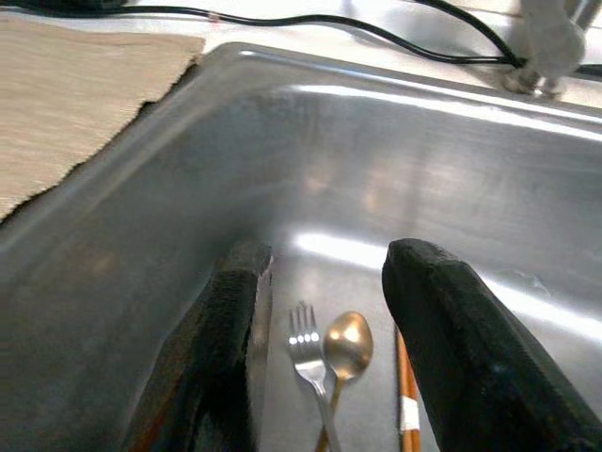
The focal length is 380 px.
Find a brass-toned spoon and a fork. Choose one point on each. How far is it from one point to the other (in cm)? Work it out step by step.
Brass-toned spoon: pixel (348, 344), depth ≈ 32.9 cm
Fork: pixel (309, 353), depth ≈ 32.2 cm
Gap across the image ≈ 3.4 cm
Depth gap = 32.9 - 32.2 = 0.7 cm
Total distance = sqrt(gap across the image^2 + depth gap^2) = sqrt(3.4^2 + 0.7^2) = 3.5 cm
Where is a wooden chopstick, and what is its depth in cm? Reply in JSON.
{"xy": [406, 396], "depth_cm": 30.2}
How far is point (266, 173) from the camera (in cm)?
31.3
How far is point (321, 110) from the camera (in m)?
0.295
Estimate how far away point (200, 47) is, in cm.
29.3
